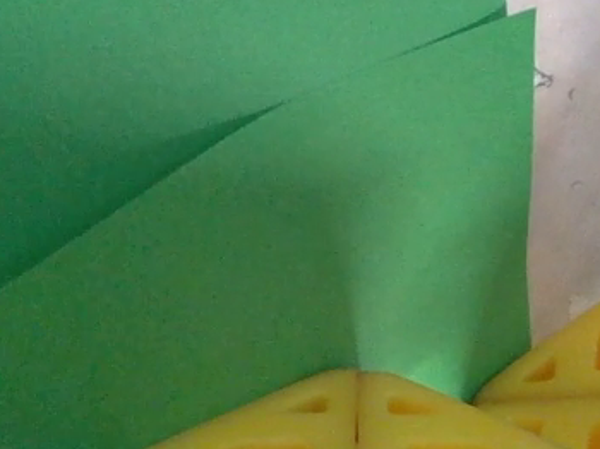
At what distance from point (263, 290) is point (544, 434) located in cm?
5.1

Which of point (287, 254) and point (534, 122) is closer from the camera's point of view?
point (287, 254)

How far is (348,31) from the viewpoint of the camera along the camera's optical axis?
0.076 m

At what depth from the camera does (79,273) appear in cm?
6.4

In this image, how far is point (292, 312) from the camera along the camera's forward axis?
0.271ft

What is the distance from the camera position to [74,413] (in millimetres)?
69

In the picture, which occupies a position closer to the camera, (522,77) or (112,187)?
(112,187)

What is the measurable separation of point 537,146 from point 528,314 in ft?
0.102

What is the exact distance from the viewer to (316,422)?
0.078 m

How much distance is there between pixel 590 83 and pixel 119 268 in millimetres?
83

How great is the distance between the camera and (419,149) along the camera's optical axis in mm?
88

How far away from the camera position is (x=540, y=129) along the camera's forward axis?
0.342 ft

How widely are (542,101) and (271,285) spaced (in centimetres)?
5.4

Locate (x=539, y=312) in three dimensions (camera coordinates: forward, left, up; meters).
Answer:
(0.122, -0.044, -0.016)

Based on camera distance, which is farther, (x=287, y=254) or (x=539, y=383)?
(x=539, y=383)

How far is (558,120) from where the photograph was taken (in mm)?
106

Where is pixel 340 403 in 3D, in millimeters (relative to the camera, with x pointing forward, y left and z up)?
(82, -5, -21)

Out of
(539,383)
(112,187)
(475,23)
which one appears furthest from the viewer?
(539,383)

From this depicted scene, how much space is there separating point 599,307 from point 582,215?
17 millimetres

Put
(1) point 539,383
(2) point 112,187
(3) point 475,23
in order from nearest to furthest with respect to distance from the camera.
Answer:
1. (2) point 112,187
2. (3) point 475,23
3. (1) point 539,383

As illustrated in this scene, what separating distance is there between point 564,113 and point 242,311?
6.4cm

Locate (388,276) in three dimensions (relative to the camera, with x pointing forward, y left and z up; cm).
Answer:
(9.2, -1.2, -0.7)

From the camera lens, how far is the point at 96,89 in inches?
2.43
